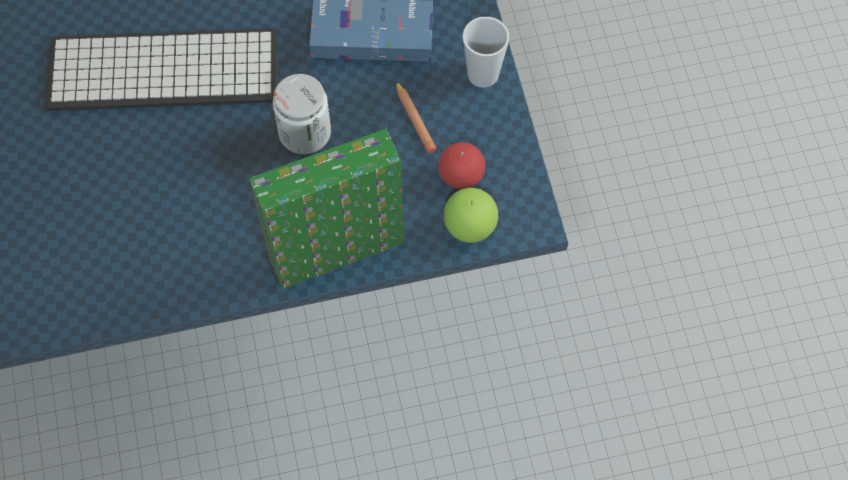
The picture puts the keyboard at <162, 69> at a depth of two hundred seventeen centimetres.
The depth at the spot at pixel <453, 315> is two hundred sixty-six centimetres.
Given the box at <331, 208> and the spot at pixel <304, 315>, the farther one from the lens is the spot at pixel <304, 315>.
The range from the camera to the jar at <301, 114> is two hundred two centimetres.
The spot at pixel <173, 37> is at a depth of two hundred nineteen centimetres.
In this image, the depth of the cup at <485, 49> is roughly two hundred sixteen centimetres.
